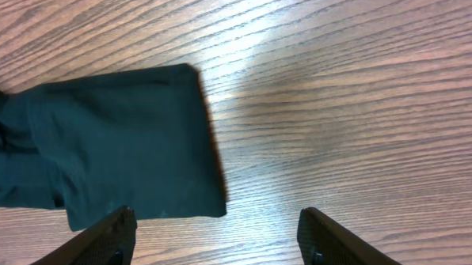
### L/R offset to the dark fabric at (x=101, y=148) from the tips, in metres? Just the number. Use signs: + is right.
-0.12

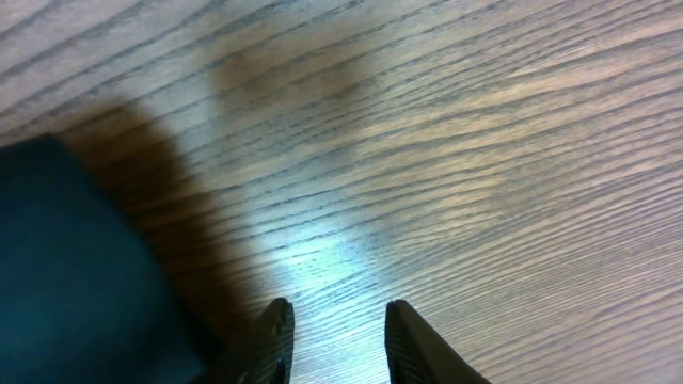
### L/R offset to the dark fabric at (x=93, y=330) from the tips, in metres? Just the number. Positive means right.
-0.09

